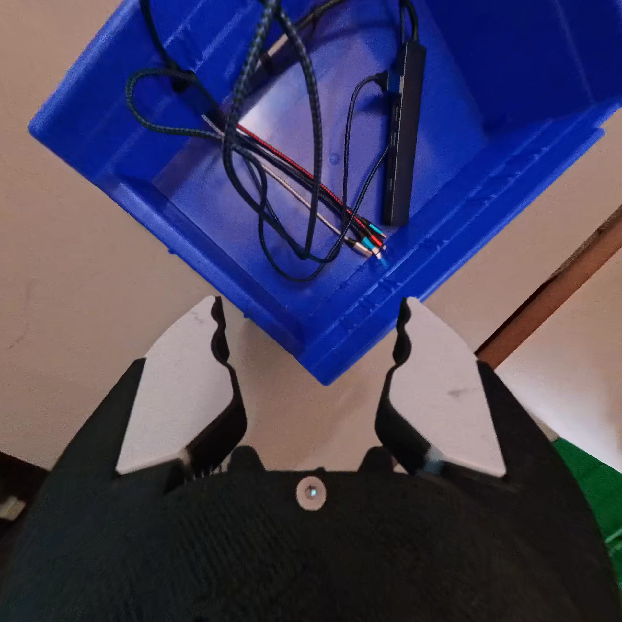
### depth of the blue bin at (363,323)
A) 8.0 inches B) 12.4 inches
A

### Find the depth of the dark hub at (402,134).
A) 5.6 inches B) 8.7 inches
B

### Can you see whether point (420,443) or point (98,134) is farther from the camera?
A) point (98,134) B) point (420,443)
A

### What's the distance to point (120,191) from the camera position?
A) 15.1 inches B) 7.0 inches C) 10.3 inches D) 22.2 inches
B

### What distance is there between the dark hub at (402,134) and point (403,74)?
A) 1.6 inches B) 5.5 inches C) 3.0 inches
A

### please estimate depth for point (490,170)
A) 8.4 inches B) 4.3 inches C) 2.2 inches
A

### Camera-to-point (259,289) range?
A) 9.9 inches B) 5.1 inches
A

